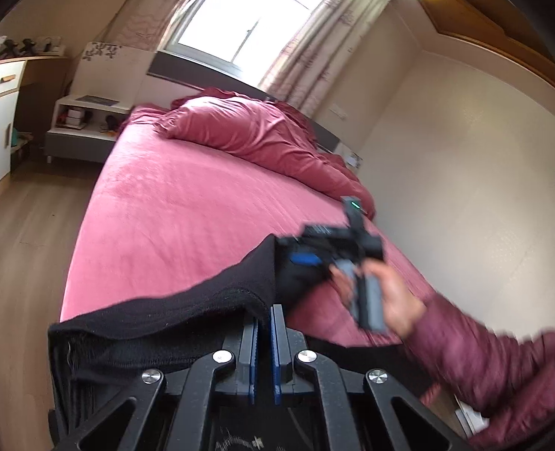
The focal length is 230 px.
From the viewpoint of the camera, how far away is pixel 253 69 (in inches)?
63.30

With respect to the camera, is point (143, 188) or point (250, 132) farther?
point (250, 132)

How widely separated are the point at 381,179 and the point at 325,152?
668mm

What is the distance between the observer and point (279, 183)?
106.5 centimetres

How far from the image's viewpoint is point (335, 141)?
2.21 meters

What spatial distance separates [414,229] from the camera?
6.174 feet

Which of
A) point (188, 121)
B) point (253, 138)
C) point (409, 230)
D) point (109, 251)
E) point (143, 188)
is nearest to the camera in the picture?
point (109, 251)

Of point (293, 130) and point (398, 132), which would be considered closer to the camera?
point (293, 130)

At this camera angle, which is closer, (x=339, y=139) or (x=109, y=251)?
(x=109, y=251)

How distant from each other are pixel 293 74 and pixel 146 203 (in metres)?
1.73

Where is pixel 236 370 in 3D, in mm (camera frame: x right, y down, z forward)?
(-14, 50, 69)

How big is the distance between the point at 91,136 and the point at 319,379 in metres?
1.52

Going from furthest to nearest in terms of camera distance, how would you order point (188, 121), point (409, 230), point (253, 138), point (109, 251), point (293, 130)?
point (409, 230)
point (293, 130)
point (253, 138)
point (188, 121)
point (109, 251)

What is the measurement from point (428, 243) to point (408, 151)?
3.189 feet

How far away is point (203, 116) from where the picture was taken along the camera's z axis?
907 millimetres

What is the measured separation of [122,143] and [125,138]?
0.231 ft

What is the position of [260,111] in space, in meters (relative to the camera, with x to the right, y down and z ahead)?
(-0.086, -0.633, 1.174)

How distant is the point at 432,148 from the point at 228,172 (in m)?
2.10

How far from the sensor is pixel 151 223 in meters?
0.39

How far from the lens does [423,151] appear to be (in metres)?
1.92

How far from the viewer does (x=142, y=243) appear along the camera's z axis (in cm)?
33.8

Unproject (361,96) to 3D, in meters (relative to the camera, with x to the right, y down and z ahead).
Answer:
(0.919, -1.411, 2.121)

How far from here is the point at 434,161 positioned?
5.969 feet
